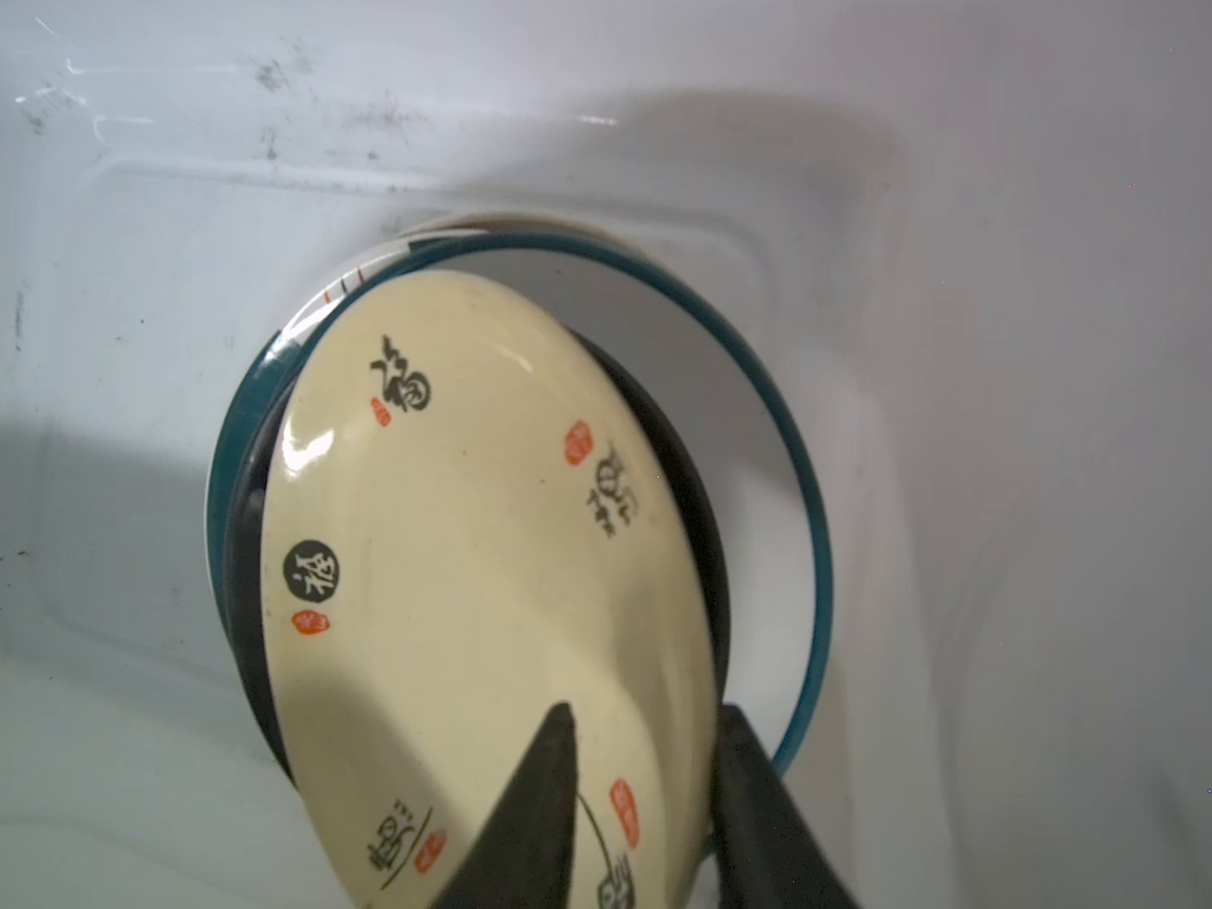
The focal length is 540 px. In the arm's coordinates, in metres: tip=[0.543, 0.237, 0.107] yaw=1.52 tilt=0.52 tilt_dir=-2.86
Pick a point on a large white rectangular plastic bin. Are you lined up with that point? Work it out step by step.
Large white rectangular plastic bin: at (110, 201)
Where the gripper would land: (634, 733)
Offset right in the image ≈ -0.255 m
Offset up in the image ≈ 0.145 m
Image right, in the arm's axes = (cos(yaw), sin(yaw)) = (cos(1.52), sin(1.52)) = (0.051, 0.999)
Image up, in the arm's axes = (-sin(yaw), cos(yaw)) = (-0.999, 0.051)
Move = offset right * image right + offset up * image up = -0.255 * (0.051, 0.999) + 0.145 * (-0.999, 0.051) = (-0.158, -0.247) m
Target = tip + move = (0.543, 0.237) + (-0.158, -0.247) = (0.385, -0.010) m
Distance to move = sqrt((-0.158)^2 + (-0.247)^2) = 0.293 m
Lined up (within 0.02 m)? 0.293 >= 0.02, so no
